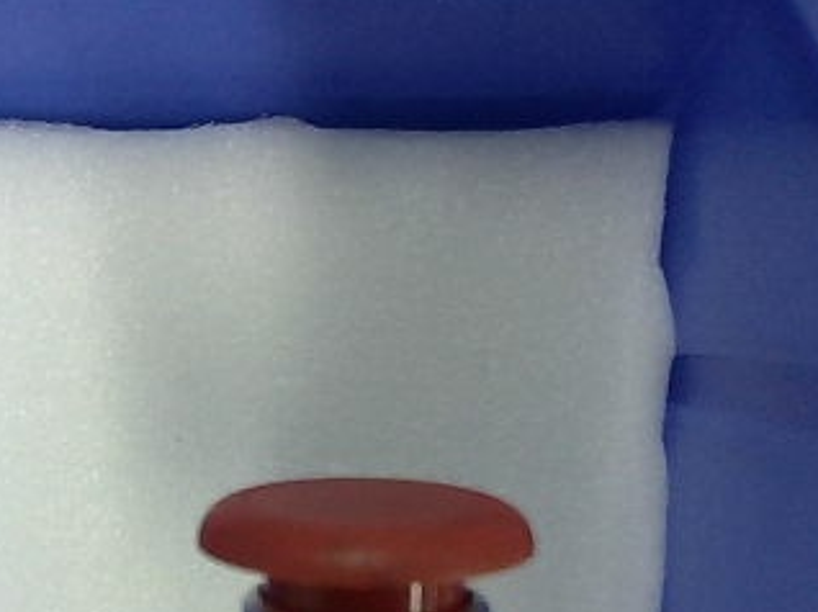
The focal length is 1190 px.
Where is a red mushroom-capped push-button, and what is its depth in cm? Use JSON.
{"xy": [356, 551], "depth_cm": 15.5}
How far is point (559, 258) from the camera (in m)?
0.268
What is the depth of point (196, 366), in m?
0.271
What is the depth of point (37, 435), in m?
0.274
